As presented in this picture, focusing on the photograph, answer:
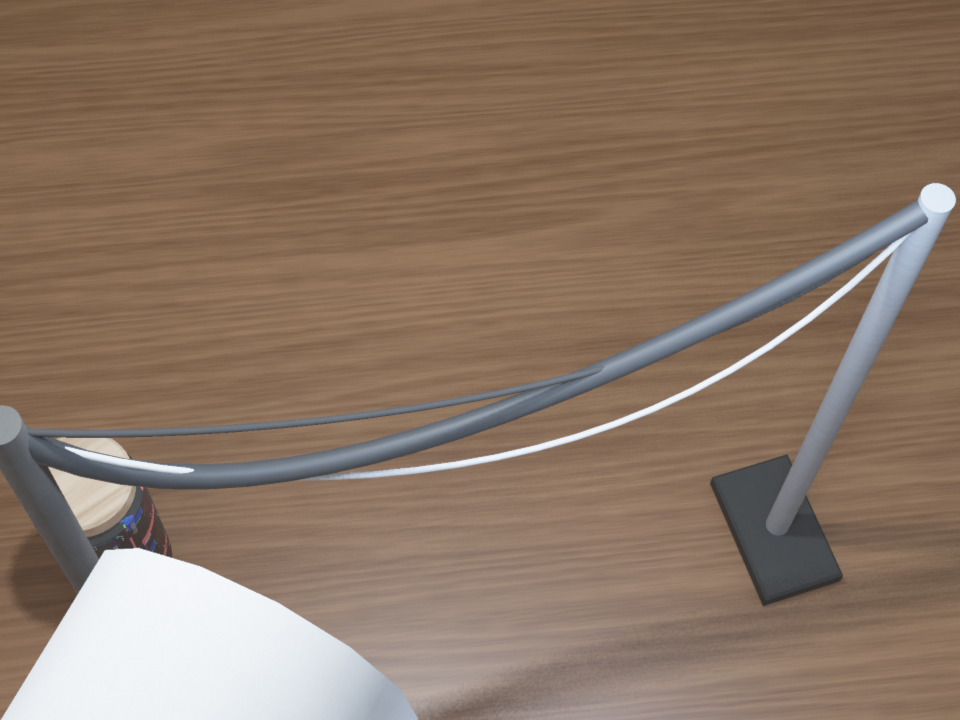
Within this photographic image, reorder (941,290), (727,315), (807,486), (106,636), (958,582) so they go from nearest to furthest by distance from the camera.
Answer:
(106,636), (727,315), (807,486), (958,582), (941,290)

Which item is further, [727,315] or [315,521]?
[315,521]

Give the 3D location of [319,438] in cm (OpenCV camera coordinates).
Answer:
(-11.1, 5.4, 110.3)

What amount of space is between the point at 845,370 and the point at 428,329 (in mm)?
372

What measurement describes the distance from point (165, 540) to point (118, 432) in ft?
1.275

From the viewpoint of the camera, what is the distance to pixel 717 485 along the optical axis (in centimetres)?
107.7

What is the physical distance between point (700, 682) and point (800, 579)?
0.312 feet

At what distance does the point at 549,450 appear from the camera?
43.40 inches

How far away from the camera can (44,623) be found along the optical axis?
1.039 m

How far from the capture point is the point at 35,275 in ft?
3.805

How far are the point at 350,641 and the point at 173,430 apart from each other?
400 mm

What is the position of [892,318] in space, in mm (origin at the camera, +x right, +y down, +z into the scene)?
(206, -21, 799)

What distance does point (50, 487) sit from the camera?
26.27 inches

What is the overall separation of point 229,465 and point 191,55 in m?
0.615

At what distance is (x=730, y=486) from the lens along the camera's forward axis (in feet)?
3.530

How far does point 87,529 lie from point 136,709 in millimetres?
547

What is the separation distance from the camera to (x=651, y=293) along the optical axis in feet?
3.812

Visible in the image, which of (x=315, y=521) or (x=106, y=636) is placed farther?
(x=315, y=521)

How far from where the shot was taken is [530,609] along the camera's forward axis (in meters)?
1.049

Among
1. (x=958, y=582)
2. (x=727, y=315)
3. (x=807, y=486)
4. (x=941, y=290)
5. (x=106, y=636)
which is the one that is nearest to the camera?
(x=106, y=636)

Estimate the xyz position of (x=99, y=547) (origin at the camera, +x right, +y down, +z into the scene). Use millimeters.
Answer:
(-225, 111, 942)

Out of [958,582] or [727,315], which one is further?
[958,582]

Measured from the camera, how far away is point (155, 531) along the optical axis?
996mm
